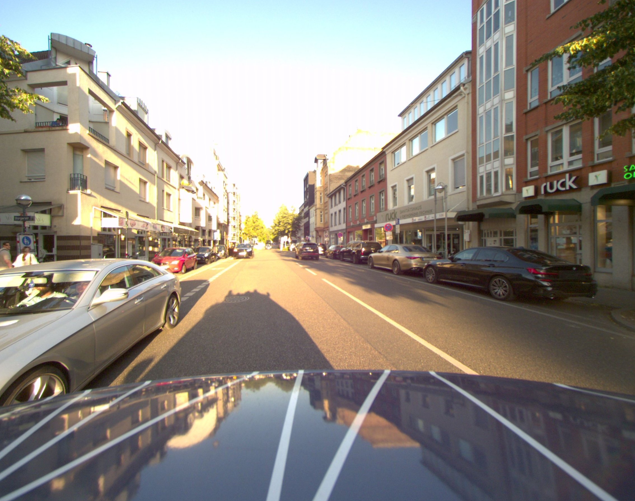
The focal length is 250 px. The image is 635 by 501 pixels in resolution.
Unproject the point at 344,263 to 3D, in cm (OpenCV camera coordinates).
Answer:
(206, 101, 2055)

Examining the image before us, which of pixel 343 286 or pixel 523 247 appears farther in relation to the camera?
pixel 523 247

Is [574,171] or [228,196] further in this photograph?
[228,196]

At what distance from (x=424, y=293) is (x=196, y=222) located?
3157cm

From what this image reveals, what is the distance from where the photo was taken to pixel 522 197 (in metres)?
11.1

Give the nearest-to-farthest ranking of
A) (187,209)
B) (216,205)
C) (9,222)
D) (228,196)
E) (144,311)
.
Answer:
(144,311) → (9,222) → (187,209) → (216,205) → (228,196)

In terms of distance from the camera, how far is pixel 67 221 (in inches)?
468

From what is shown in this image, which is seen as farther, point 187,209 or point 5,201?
point 187,209

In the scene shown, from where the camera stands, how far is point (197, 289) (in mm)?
9460

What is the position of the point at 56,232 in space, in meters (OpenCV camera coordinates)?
(-13.13, -0.92, 11.96)

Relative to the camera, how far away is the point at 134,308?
3397 millimetres

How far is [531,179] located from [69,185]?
21.3m

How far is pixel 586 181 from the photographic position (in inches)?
355

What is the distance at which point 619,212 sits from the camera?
8252 mm

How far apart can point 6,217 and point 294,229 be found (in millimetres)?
46717

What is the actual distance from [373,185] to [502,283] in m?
20.1

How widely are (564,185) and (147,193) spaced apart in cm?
2407

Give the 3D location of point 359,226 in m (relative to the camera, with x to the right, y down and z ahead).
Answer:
(4.82, -2.79, 30.05)

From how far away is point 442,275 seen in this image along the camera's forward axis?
9.28 metres

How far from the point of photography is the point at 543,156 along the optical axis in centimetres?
1032

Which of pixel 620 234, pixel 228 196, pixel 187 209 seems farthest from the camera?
pixel 228 196

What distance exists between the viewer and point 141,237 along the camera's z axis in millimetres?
20247

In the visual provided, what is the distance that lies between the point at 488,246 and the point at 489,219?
2.43 metres
